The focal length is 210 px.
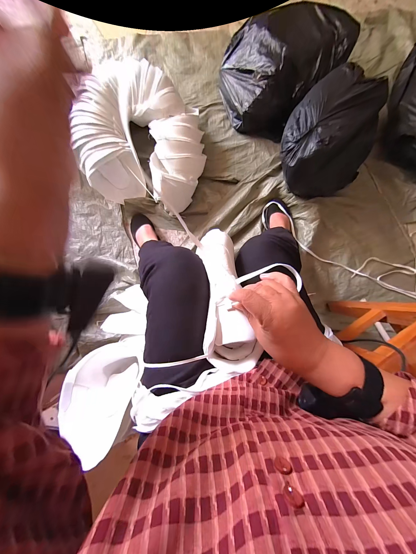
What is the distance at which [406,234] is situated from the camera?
856 millimetres

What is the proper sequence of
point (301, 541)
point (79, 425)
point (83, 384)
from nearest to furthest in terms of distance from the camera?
point (301, 541)
point (79, 425)
point (83, 384)

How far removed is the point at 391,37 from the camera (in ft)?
3.016

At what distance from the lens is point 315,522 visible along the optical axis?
131 mm

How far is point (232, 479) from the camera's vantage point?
16.4 centimetres

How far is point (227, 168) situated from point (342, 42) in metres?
0.535

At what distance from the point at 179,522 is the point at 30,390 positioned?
0.145 metres

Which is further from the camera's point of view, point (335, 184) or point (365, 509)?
point (335, 184)

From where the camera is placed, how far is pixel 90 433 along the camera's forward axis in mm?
359

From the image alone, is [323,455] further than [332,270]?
No

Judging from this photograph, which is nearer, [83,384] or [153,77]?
[83,384]

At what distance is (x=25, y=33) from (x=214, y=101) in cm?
97.3

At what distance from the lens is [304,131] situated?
24.70 inches

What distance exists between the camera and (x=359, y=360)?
253mm

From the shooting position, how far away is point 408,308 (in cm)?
49.2

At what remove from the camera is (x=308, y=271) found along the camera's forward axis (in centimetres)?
80.3

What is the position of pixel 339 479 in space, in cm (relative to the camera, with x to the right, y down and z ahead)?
(9.7, 15.1, 15.4)

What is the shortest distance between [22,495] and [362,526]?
0.222 meters

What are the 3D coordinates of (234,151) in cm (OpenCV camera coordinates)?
(10.8, -52.2, 86.0)

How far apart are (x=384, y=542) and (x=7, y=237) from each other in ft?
0.978

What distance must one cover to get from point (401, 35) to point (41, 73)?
153.9cm

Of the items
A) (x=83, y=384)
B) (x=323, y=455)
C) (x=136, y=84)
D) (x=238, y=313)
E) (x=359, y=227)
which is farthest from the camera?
(x=359, y=227)

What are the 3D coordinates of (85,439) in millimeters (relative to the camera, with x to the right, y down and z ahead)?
(-206, 273, 348)
